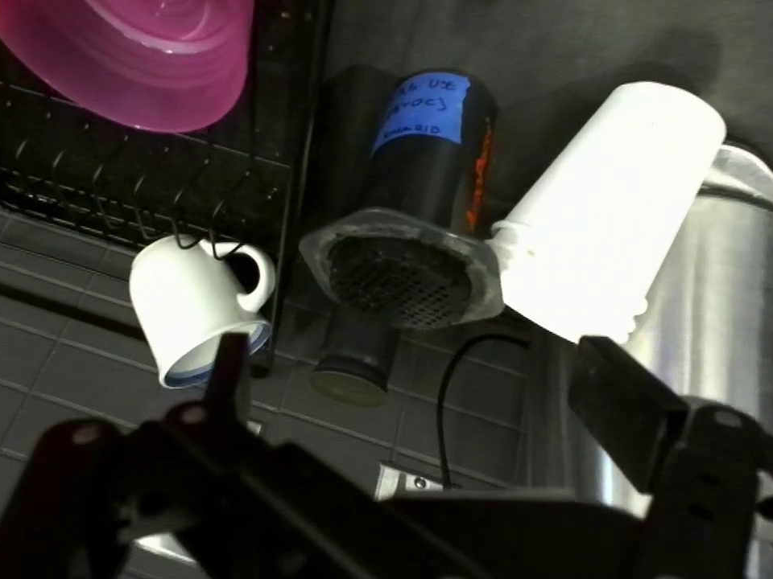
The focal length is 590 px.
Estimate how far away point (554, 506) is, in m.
0.093
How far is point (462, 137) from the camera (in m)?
0.303
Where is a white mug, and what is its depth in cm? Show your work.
Position in the image: (195, 304)
Endpoints: (141, 326), (275, 278)
Span in the image = √((275 - 141)² + (326 - 278)²) = 142 px
Physical span ≈ 10.4 cm
Depth = focal length · physical span / span in the image = 590 · 10.4 / 142 = 43.2 cm
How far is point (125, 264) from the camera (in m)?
0.535
